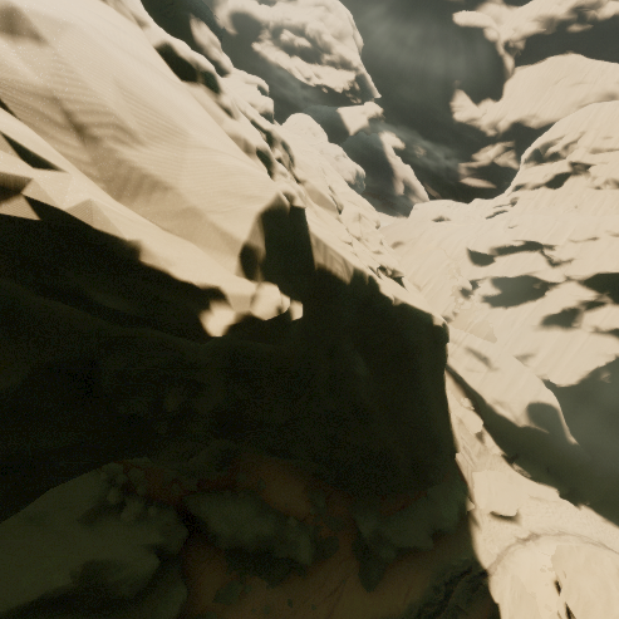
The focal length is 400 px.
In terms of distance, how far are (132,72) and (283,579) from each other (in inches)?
722

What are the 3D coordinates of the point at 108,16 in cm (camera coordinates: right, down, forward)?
(-413, -595, 837)

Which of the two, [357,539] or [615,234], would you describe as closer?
[357,539]

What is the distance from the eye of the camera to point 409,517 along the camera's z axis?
20.6m

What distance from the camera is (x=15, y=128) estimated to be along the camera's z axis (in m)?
5.00

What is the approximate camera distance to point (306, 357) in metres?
12.5

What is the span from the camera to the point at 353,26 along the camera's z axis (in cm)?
7931

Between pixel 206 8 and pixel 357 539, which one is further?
pixel 206 8

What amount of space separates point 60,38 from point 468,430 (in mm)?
33259

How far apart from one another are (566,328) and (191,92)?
34.0m

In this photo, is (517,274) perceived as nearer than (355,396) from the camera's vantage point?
No

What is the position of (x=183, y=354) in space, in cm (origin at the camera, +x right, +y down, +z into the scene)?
(-278, 102, 868)

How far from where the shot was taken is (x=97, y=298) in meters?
5.06

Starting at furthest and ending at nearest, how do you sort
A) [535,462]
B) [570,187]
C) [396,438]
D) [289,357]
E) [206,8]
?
[570,187], [206,8], [535,462], [396,438], [289,357]

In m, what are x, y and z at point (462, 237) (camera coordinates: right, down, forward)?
(16.36, -7.53, 44.64)

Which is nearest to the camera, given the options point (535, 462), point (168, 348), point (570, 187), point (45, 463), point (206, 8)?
point (45, 463)

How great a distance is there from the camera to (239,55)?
7354 cm

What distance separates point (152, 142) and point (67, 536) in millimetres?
13490

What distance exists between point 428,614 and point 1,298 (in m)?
21.8

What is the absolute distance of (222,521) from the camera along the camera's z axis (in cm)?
1603

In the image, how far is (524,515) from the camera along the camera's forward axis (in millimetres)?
26580

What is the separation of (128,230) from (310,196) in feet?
34.9

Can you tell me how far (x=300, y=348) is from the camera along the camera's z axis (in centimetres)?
1135
